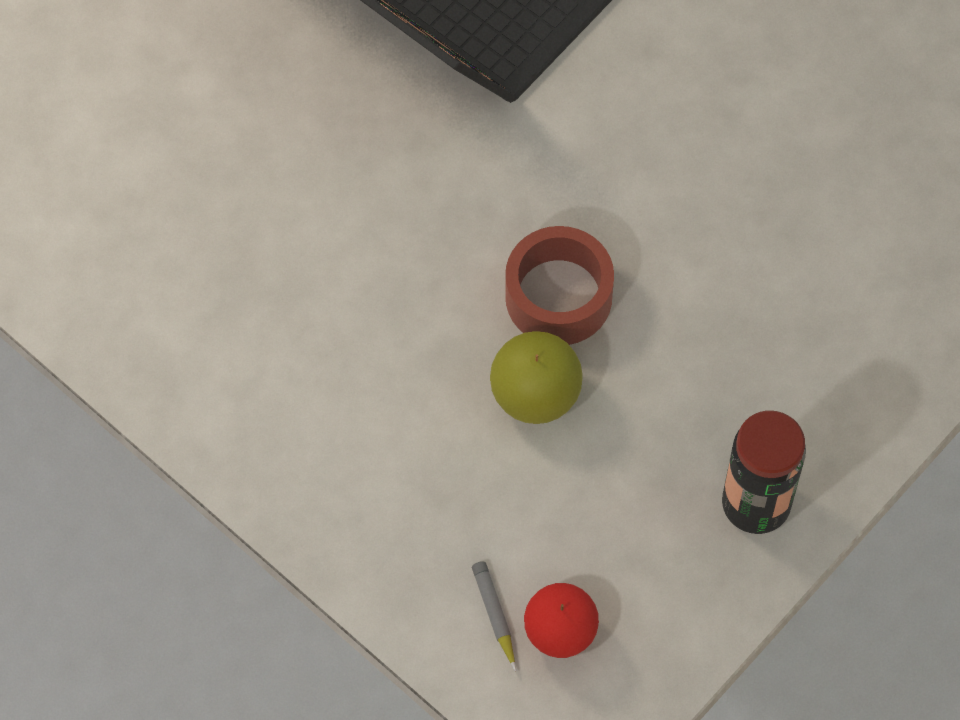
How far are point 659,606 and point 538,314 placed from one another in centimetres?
28.7

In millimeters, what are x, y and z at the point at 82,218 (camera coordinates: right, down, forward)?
(-375, -134, 2507)

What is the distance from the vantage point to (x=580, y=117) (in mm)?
2546

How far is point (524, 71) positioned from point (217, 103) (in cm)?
29.7

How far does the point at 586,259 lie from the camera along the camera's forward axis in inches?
96.85

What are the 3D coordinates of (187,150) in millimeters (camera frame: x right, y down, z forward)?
(-279, -200, 2535)

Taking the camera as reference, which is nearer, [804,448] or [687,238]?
[804,448]

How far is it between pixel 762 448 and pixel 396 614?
1.184 ft

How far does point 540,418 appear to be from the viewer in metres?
2.374

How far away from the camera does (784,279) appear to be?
2.474 metres

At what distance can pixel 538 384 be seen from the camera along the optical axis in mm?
2354

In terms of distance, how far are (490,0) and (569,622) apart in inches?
25.80

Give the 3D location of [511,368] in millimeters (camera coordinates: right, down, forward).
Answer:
(28, 8, 2362)

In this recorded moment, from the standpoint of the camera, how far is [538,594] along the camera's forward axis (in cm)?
229.9

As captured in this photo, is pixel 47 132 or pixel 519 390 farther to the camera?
pixel 47 132

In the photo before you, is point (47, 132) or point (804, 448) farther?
point (47, 132)

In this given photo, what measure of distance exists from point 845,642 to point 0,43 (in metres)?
1.245

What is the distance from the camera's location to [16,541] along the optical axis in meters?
3.215

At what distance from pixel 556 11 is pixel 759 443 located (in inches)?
21.73

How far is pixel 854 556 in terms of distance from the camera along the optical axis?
3198mm

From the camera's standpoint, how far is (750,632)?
7.660ft

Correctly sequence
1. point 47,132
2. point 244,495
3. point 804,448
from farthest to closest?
1. point 47,132
2. point 244,495
3. point 804,448

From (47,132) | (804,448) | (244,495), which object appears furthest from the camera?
(47,132)
